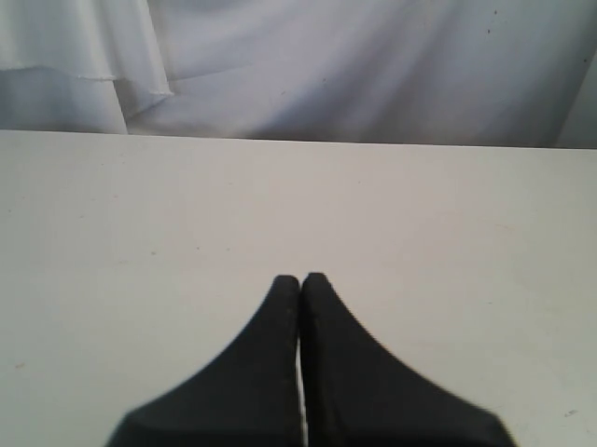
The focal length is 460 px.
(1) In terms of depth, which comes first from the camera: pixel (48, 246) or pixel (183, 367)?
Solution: Pixel (183, 367).
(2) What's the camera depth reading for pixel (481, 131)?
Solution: Roughly 808 mm.
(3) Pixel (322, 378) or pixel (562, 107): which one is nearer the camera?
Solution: Pixel (322, 378).
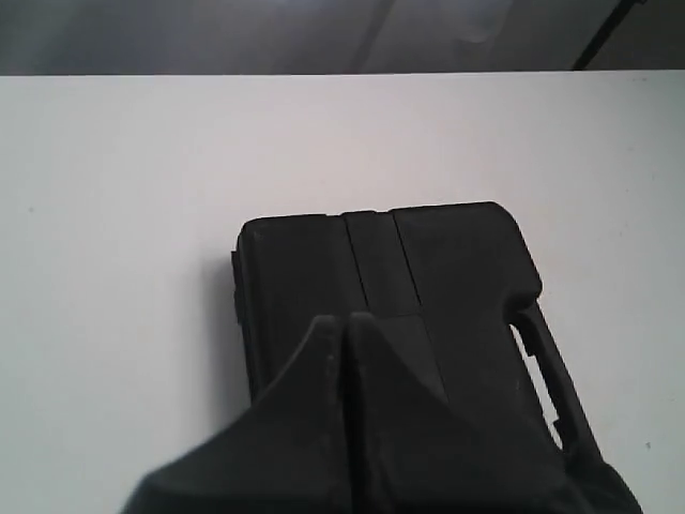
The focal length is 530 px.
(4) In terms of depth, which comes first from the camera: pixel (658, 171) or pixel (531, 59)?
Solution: Pixel (658, 171).
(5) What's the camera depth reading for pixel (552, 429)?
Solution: Roughly 365 mm.
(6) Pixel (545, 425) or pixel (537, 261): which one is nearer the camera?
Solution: Pixel (545, 425).
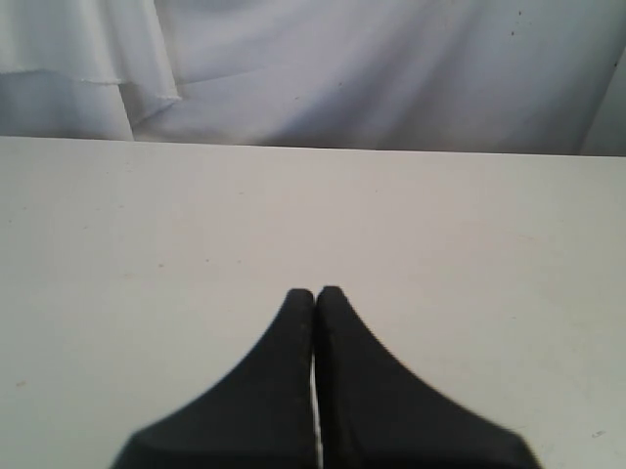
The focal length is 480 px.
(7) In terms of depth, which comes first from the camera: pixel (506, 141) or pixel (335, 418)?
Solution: Pixel (335, 418).
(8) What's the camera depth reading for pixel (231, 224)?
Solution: Roughly 511 mm.
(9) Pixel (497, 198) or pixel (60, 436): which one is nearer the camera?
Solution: Pixel (60, 436).
